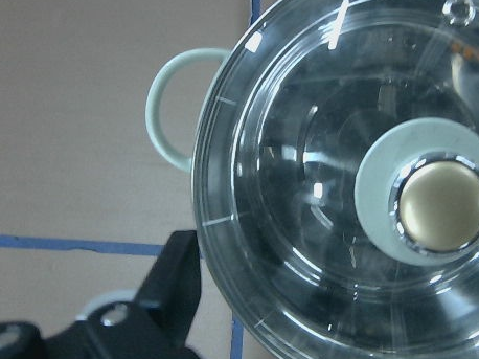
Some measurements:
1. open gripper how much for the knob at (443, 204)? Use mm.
about 38 mm
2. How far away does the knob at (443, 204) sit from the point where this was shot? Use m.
about 0.203 m
